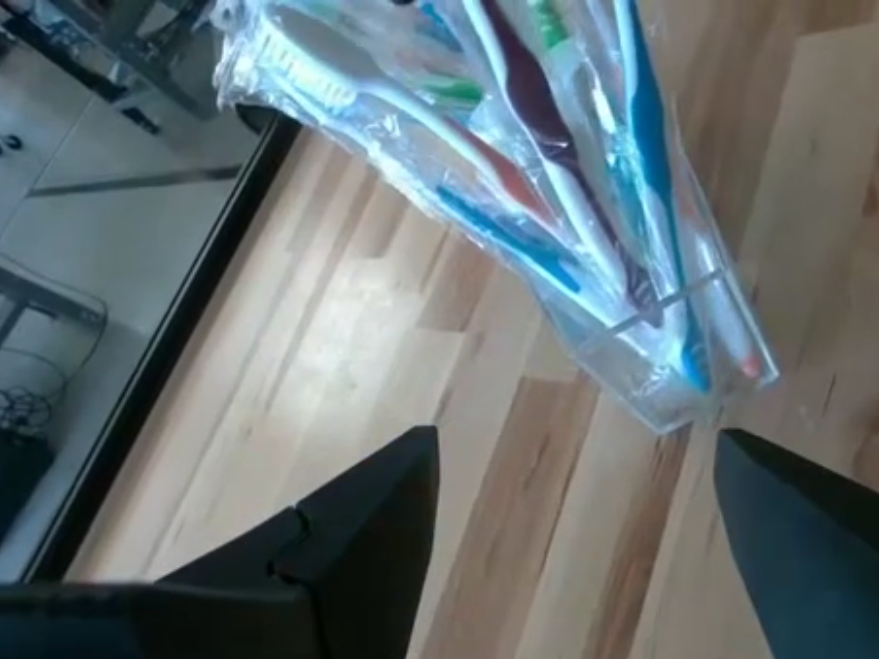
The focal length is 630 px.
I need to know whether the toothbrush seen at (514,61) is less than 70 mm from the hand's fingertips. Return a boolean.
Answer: False
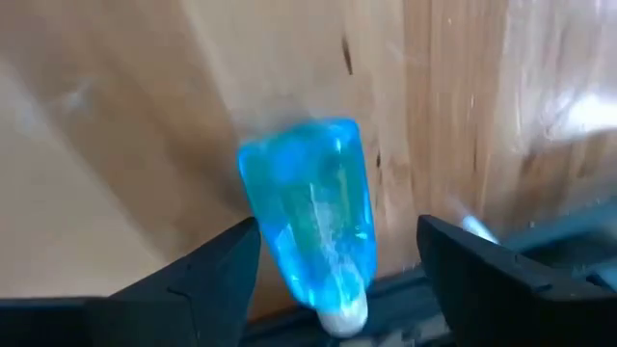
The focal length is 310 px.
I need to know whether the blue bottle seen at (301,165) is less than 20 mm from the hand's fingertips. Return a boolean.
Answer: False
